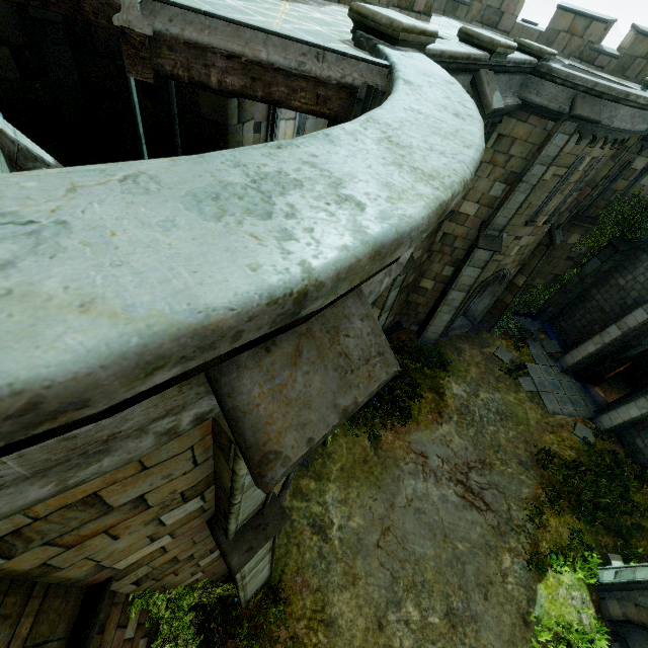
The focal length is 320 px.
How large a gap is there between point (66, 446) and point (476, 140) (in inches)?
114

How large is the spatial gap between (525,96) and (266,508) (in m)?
11.8

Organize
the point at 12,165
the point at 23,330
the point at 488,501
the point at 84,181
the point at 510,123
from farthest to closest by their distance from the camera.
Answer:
the point at 488,501 → the point at 510,123 → the point at 12,165 → the point at 84,181 → the point at 23,330

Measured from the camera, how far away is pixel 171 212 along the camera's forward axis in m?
1.03

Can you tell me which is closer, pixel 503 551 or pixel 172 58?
pixel 172 58

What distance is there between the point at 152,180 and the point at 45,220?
0.36 meters

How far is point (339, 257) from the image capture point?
42.5 inches

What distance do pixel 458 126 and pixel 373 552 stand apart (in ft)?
35.6

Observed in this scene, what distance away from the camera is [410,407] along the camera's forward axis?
42.7 ft

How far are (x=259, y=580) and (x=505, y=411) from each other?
11.7m

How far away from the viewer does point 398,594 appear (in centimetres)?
901

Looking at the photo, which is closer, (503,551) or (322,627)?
(322,627)

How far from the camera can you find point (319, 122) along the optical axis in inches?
372

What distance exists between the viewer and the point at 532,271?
14.6 meters

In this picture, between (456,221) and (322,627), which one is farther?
(456,221)

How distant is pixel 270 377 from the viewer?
4.14 feet

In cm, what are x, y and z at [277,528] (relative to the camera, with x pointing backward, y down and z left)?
(-486, 306, 69)

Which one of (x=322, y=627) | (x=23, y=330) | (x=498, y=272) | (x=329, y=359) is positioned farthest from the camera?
(x=498, y=272)

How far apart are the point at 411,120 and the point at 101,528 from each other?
376cm

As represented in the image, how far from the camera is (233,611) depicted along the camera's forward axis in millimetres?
7859

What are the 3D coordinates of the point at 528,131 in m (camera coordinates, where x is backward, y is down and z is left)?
(-9.70, -5.77, -6.11)

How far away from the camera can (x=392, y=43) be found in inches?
171

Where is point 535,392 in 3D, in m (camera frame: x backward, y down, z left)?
(-15.19, 3.20, -9.90)
